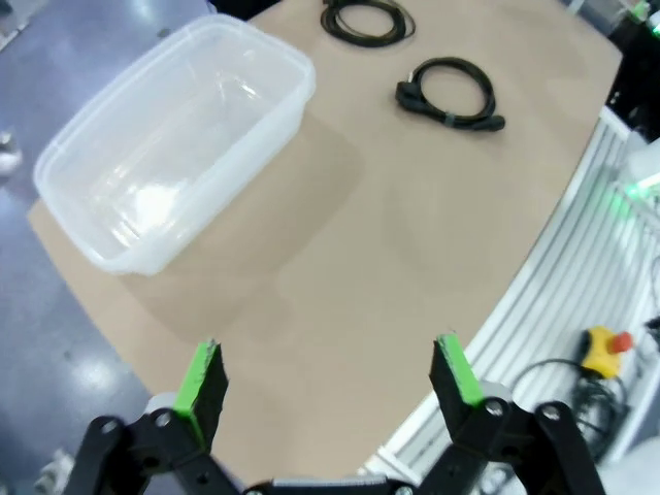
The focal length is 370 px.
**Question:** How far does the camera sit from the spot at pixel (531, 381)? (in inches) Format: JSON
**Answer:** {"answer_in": 22.3}

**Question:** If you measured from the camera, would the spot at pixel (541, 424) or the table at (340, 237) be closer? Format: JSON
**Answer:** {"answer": "spot at pixel (541, 424)"}

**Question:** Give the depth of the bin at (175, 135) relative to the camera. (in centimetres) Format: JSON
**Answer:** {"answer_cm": 48.1}

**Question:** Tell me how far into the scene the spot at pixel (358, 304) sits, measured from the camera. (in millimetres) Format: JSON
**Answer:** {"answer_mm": 441}

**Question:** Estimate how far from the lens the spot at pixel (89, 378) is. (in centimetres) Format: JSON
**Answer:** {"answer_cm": 120.3}

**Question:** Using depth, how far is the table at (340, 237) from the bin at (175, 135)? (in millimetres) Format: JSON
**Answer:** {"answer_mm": 274}

